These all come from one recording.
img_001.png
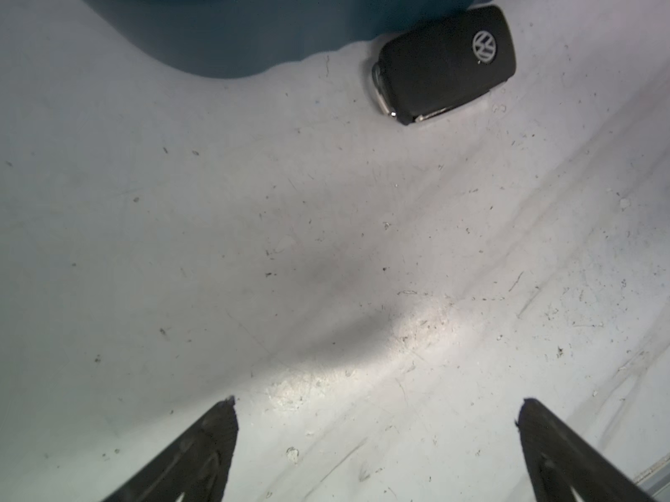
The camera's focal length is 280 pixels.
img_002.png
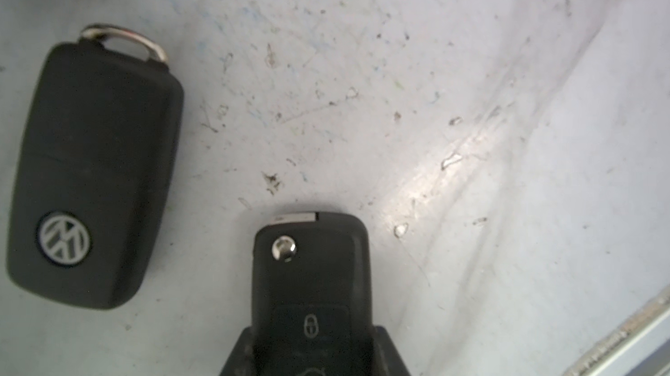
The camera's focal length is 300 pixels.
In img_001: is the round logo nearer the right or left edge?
right

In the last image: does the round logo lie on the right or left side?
left

